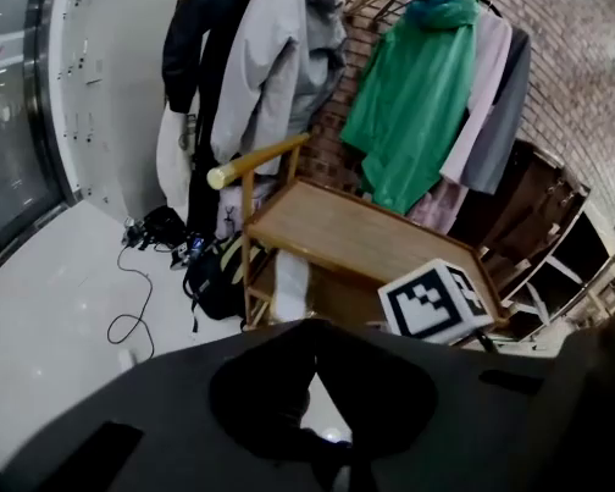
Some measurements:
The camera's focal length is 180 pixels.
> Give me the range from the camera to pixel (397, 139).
About 445 mm.
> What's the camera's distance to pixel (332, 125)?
Close to 786 mm.
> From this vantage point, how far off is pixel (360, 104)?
624 mm from the camera.
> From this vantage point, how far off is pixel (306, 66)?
The camera is 445 mm from pixel (306, 66).
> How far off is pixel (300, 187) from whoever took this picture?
Roughly 538 mm.
